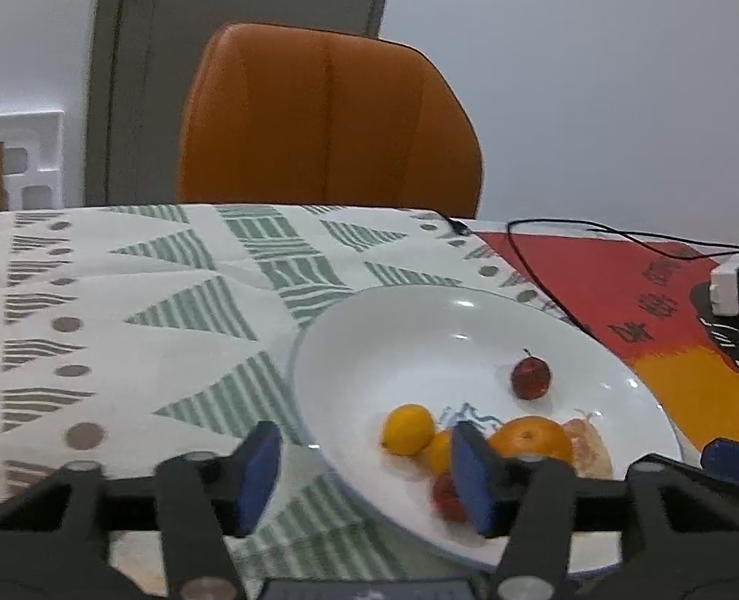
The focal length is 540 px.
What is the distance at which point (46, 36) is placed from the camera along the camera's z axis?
1184 millimetres

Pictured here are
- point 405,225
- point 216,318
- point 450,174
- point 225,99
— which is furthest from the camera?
point 450,174

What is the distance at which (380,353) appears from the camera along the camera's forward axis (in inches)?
11.78

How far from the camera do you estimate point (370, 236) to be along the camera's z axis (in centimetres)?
47.3

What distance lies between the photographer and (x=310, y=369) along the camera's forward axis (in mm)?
250

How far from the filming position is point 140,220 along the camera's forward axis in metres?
0.411

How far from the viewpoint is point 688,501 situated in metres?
0.079

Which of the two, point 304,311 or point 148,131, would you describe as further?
point 148,131

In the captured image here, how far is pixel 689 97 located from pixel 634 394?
72.3cm

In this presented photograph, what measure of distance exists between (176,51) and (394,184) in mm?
986

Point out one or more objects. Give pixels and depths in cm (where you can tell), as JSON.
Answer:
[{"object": "orange chair", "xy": [331, 118], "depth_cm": 75.8}, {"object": "small yellow fruit", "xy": [407, 427], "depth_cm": 24.5}, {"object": "dark red fruit", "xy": [447, 496]}, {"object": "stemmed red fruit", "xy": [531, 376], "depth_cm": 30.5}, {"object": "white plate", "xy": [447, 329], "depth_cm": 32.9}]

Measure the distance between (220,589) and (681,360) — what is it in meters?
0.467

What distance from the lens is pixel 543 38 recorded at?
103.3 cm

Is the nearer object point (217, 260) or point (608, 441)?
point (608, 441)

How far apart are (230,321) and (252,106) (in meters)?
0.425

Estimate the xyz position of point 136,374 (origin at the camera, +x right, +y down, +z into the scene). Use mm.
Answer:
(-120, 38, 259)

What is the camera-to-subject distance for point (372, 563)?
0.201m

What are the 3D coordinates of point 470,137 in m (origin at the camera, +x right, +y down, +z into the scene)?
(0.158, -0.253, 0.808)
